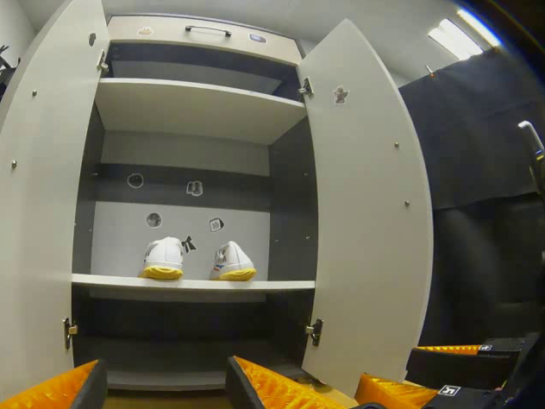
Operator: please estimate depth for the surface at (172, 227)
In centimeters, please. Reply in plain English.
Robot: The estimated depth of the surface at (172, 227) from the camera is 67.5cm.
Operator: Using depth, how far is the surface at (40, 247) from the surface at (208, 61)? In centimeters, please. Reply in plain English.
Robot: The Euclidean distance from the surface at (40, 247) to the surface at (208, 61) measures 64.0cm.
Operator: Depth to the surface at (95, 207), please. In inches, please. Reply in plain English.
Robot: In this image, the depth of the surface at (95, 207) is roughly 23.7in.
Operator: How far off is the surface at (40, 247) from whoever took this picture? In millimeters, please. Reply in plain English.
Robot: The surface at (40, 247) lies at roughly 227mm from the camera.
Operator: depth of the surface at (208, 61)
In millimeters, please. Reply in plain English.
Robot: In camera coordinates, the surface at (208, 61) has a depth of 629mm.
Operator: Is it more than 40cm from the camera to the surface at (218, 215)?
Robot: yes
